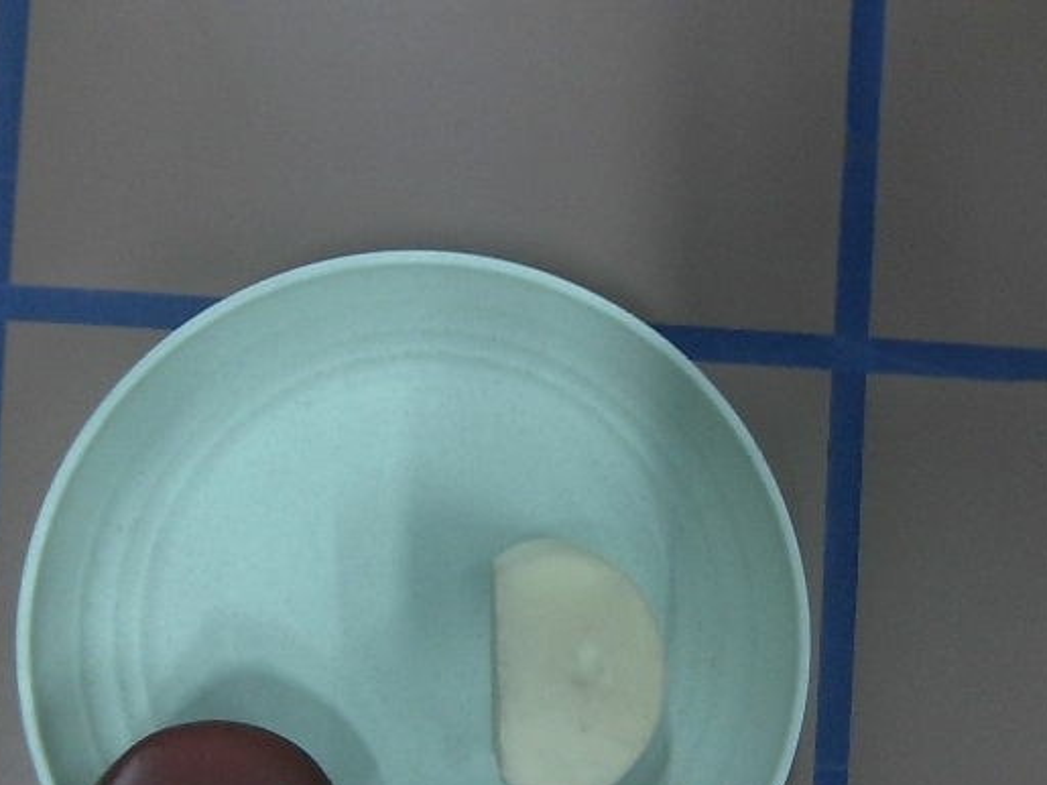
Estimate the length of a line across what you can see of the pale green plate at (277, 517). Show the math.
True size ≈ 19.7 cm
Edges: (19, 614), (806, 614)
Apparent size = 806 − 19 = 787 px
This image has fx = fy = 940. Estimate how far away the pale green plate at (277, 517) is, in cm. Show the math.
Depth = focal length × true size / apparent size = 940 × 19.7 / 787 = 23.5 cm
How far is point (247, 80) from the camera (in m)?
0.259
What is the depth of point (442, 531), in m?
0.258
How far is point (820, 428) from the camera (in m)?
0.266
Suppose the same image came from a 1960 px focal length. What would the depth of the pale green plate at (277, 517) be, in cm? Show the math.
Depth = focal length × true size / apparent size = 1960 × 19.7 / 787 = 49.1 cm
